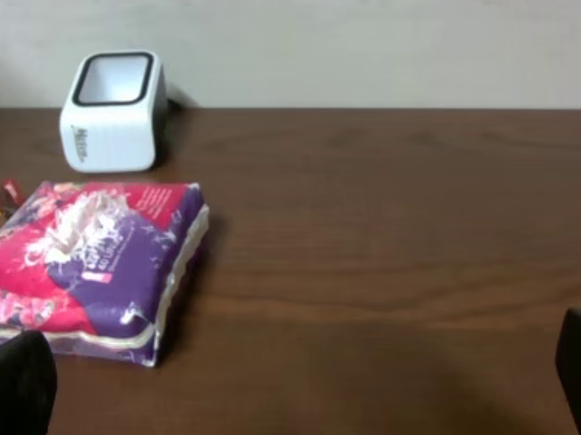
(1) What is the Euclidean distance from the gripper fingertips to the purple packet at pixel (90, 270)? Reply in plain English.
Solution: Approximately 21.8 cm.
